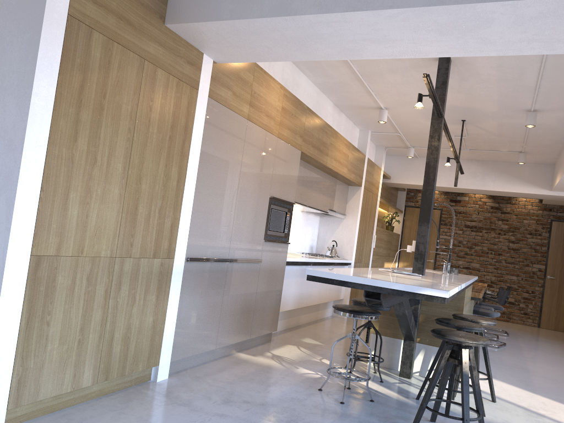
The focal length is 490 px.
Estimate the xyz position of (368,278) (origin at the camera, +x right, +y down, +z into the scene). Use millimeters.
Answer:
(488, 339, 2765)

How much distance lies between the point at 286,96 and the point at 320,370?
2517 mm

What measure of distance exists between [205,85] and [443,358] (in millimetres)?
2386

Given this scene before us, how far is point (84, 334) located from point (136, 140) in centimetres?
113

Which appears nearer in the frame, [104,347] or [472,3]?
[472,3]

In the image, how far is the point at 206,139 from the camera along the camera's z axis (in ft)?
11.5

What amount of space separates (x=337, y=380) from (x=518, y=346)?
413 centimetres

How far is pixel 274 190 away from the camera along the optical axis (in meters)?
4.61

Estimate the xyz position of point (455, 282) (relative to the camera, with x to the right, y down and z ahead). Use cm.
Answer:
(135, 49, 380)

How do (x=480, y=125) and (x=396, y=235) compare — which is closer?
(x=480, y=125)

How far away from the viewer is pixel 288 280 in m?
5.30

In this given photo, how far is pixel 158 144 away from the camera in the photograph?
3.02 metres

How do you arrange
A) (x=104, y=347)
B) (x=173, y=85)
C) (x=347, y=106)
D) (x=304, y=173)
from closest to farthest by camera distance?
(x=104, y=347), (x=173, y=85), (x=304, y=173), (x=347, y=106)

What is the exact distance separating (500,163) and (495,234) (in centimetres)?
208

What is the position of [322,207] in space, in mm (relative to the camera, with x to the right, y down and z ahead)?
(537, -147, 6476)

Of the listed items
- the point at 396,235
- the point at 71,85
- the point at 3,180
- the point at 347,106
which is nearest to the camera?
the point at 3,180

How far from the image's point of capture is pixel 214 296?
383 centimetres

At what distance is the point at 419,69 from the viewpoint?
4.73m

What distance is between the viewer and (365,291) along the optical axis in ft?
9.25

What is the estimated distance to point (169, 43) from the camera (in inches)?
119

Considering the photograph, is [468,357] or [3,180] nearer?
[3,180]

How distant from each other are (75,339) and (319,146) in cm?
366

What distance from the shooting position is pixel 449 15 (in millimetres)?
2373
